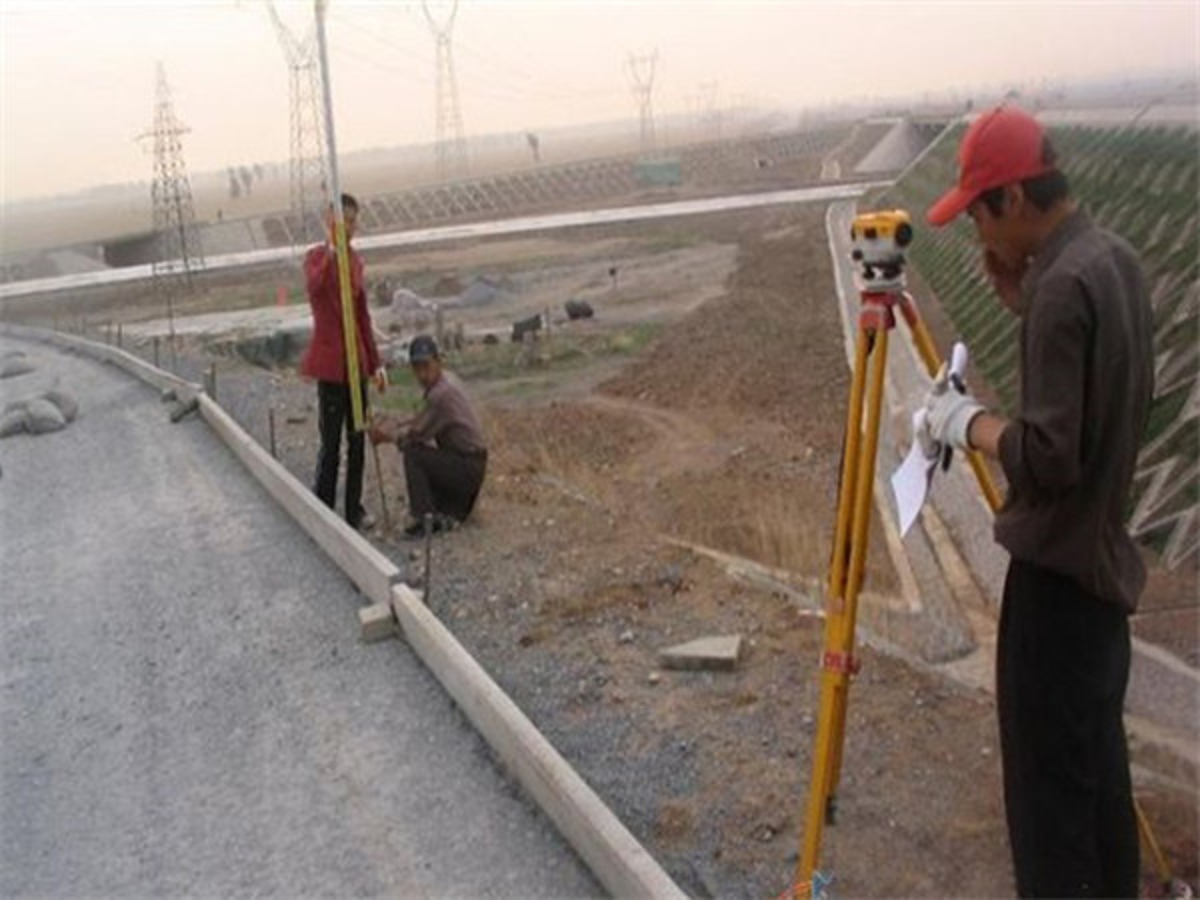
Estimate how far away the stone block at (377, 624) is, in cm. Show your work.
Endpoints: (377, 602), (377, 641)
Physical size: about 21.0 cm
Size in pixels = 641 - 602 = 39 px
Focal length: about 1210 px
Depth = focal length * physical size / size in pixels = 1210 * 21.0 / 39 = 651.5 cm
